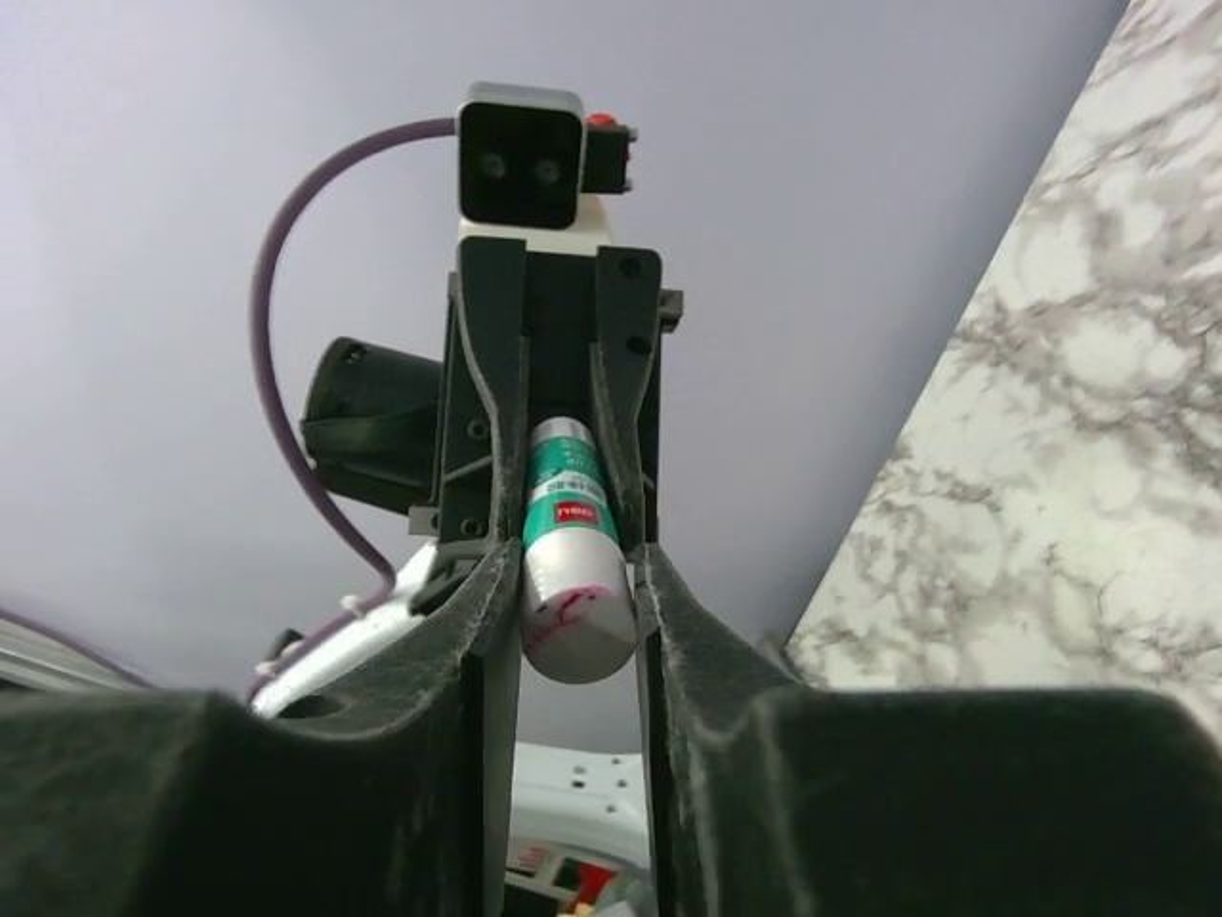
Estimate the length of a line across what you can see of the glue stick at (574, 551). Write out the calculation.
Real size ≈ 1.7 cm
Edge pixels: (526, 551), (621, 551)
Apparent size = 621 - 526 = 95 px
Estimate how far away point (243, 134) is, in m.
0.651
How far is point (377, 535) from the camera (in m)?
0.738
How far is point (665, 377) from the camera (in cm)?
73.6
